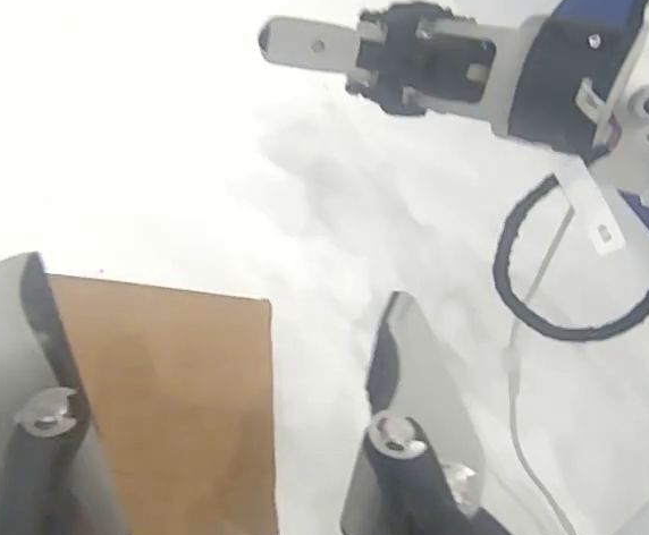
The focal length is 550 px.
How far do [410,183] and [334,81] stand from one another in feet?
0.344

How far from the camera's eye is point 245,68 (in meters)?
0.397

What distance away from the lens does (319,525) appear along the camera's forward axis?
237 millimetres

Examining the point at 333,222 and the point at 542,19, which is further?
the point at 333,222

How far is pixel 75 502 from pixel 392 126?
15.43 inches

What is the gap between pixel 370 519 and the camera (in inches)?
3.47

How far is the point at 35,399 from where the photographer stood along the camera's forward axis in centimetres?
8.4

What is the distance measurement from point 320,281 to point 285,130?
121 mm

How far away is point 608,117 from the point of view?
0.220 metres

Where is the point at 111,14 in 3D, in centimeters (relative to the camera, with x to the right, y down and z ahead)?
(-14.8, -17.9, 37.2)

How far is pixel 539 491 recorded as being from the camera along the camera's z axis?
301mm

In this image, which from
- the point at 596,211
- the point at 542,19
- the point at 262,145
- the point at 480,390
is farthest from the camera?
the point at 262,145

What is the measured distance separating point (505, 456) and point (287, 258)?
16.0 cm

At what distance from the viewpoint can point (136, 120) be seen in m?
0.325

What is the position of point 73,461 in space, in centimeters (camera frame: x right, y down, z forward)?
(-3.8, 3.0, 7.7)

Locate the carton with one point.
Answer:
(179, 421)

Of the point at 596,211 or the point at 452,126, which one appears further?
the point at 452,126

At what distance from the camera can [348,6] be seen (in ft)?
1.650
